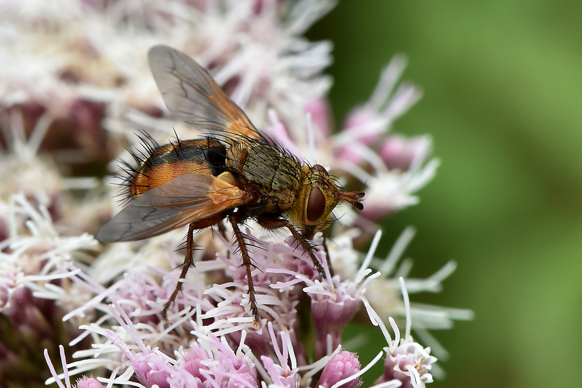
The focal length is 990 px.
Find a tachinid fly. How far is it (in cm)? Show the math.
Pixel: (220, 173)
Edges: (151, 138), (323, 229)
Apparent size = √((323 - 151)² + (229 - 138)²) = 195 px
Actual size ≈ 1.1 cm
Distance from the camera = focal length · actual size / apparent size = 990 · 1.1 / 195 = 5.6 cm
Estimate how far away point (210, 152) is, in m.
0.06
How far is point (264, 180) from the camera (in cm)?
5.5
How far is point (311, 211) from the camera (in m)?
0.06
